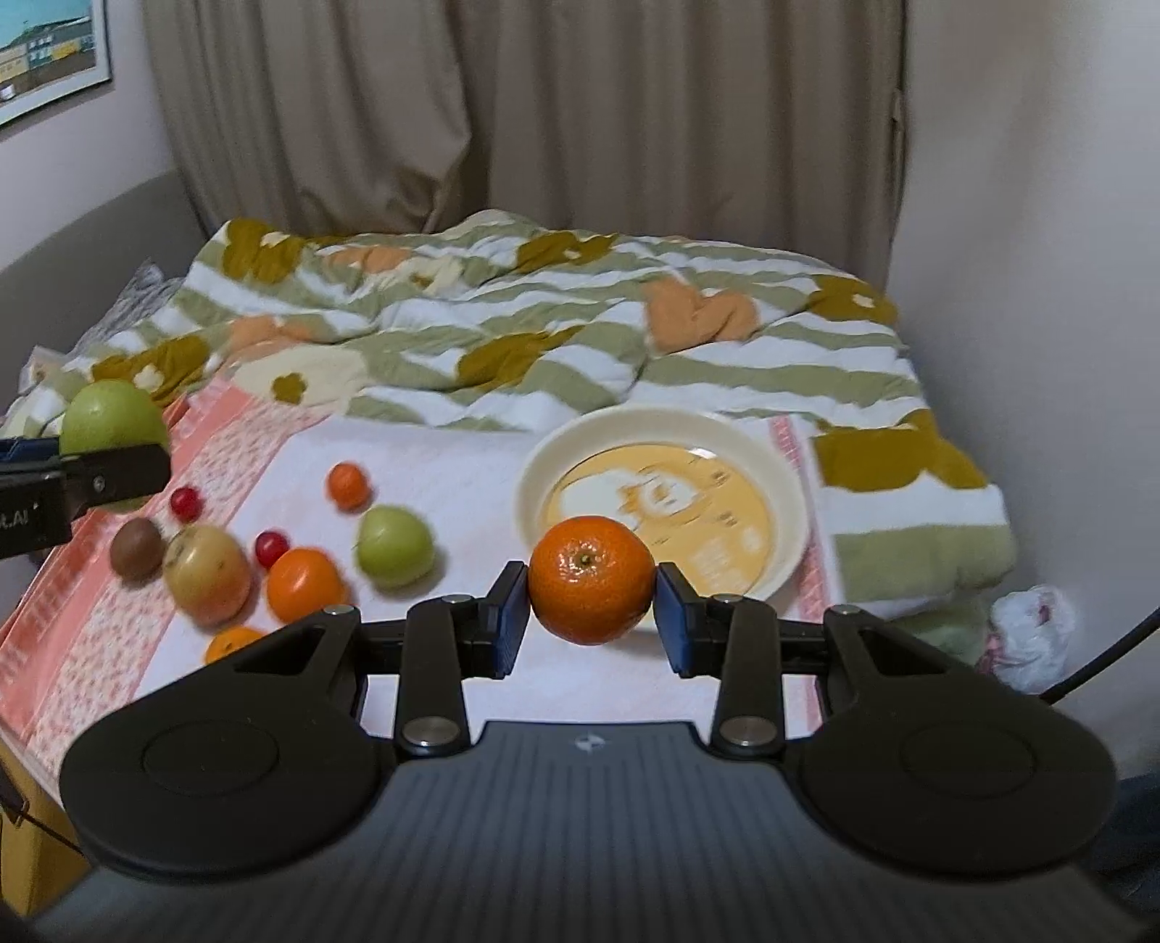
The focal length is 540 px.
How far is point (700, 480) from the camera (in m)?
0.405
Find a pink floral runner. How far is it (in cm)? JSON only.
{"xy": [240, 443], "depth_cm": 46.9}
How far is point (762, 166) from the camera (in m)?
1.240
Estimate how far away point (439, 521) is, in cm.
39.1
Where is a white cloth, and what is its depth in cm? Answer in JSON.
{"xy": [450, 465], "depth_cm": 43.6}
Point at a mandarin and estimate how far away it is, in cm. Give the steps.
Position in the image: (591, 581)
Endpoints: (585, 644), (597, 516)
Size in pixels = sqrt((597 - 585)^2 + (644 - 516)^2) = 129 px
Physical size: about 3.3 cm
Depth = focal length * physical size / size in pixels = 540 * 3.3 / 129 = 13.8 cm
